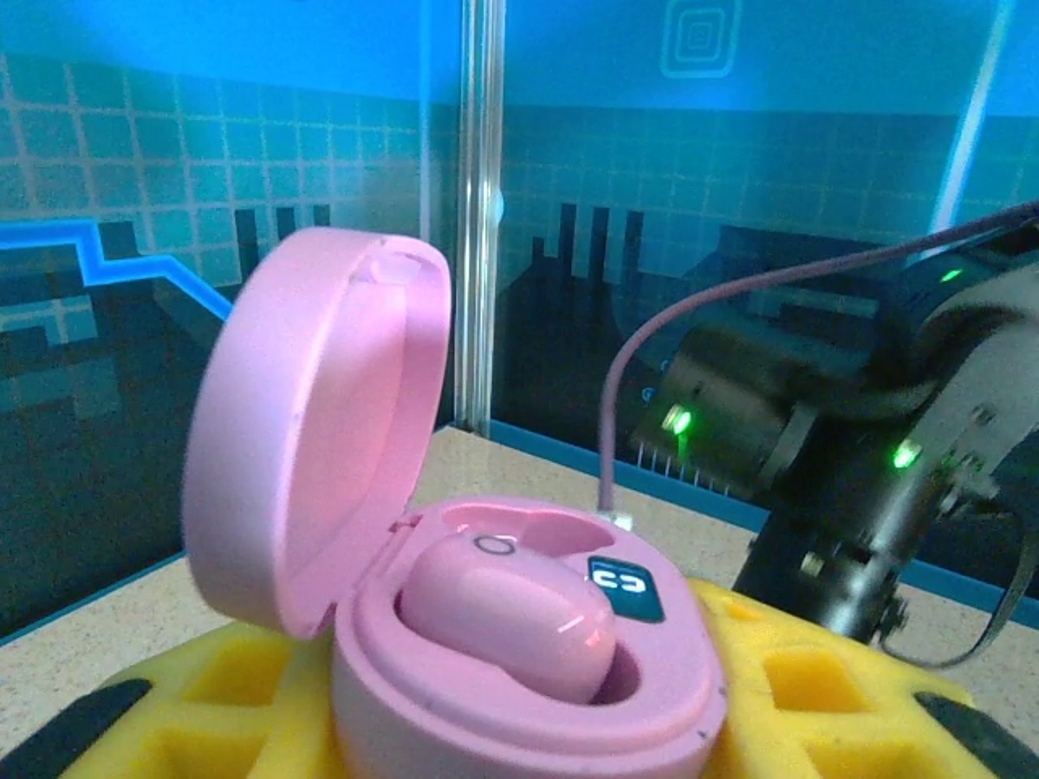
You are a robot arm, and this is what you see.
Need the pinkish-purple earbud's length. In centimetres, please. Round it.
It measures roughly 2 cm.

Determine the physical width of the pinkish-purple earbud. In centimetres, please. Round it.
Something like 1 cm.

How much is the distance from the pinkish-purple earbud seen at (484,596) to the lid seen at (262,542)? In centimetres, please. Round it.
Best guess: 2 cm.

